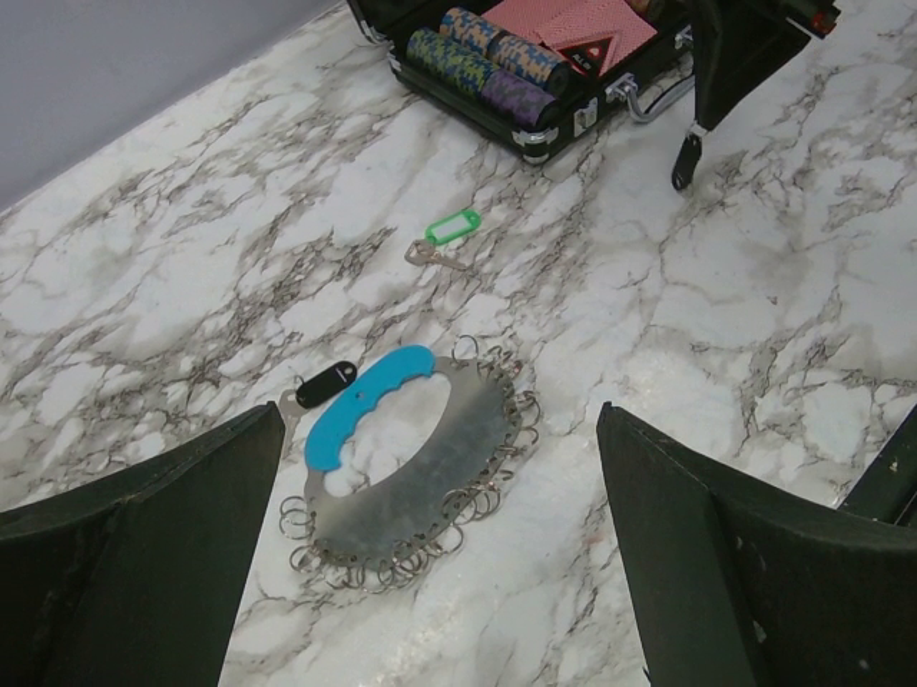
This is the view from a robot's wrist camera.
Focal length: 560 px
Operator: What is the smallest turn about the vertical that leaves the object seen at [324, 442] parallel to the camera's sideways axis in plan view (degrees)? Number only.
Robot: 46
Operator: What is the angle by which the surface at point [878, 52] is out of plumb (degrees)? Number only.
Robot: 90
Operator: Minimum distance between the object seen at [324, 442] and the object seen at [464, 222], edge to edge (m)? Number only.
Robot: 0.10
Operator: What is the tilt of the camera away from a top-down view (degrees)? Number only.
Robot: 30
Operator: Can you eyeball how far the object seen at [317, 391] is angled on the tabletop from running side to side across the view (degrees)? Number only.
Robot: 36
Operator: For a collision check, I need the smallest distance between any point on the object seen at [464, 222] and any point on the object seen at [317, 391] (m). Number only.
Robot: 0.12
